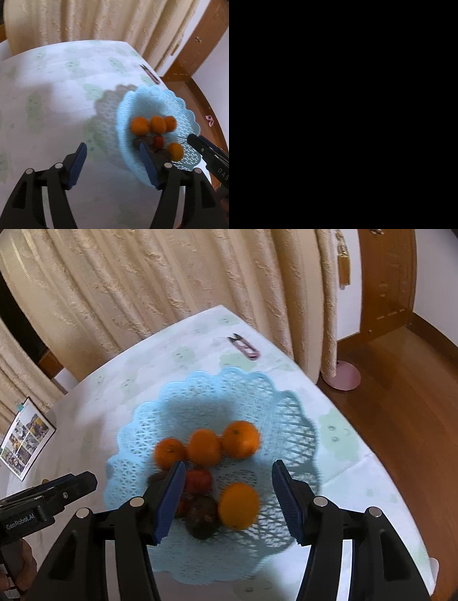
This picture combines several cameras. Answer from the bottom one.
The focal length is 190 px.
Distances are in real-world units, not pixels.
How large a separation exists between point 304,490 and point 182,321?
0.507 metres

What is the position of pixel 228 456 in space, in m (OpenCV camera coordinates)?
(-0.001, 0.041, 0.191)

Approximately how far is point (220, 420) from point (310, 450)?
118mm

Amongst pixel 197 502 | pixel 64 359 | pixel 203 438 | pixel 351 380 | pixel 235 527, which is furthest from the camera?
pixel 351 380

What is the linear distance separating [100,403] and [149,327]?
1.224 feet

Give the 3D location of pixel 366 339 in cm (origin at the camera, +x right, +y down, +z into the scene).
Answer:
(109.2, -59.4, 116.8)

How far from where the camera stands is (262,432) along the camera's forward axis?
20.0 centimetres

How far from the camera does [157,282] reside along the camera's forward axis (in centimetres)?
51.7

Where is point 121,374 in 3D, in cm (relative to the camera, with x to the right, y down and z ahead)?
(-26.6, -10.0, 41.8)

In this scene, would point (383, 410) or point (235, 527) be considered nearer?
point (235, 527)

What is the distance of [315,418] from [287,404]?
58 mm

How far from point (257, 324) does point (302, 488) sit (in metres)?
0.805

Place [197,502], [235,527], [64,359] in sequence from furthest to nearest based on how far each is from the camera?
[64,359]
[197,502]
[235,527]

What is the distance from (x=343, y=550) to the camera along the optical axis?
0.118 metres

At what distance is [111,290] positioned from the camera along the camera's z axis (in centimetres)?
42.5

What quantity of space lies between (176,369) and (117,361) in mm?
241

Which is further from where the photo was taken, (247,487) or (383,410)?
(383,410)

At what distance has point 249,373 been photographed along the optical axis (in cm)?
20.1

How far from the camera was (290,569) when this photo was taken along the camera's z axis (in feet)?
0.406

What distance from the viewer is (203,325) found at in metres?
0.419

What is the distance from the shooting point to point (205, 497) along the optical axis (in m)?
0.167

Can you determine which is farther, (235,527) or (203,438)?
(203,438)

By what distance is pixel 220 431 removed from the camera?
0.230 metres
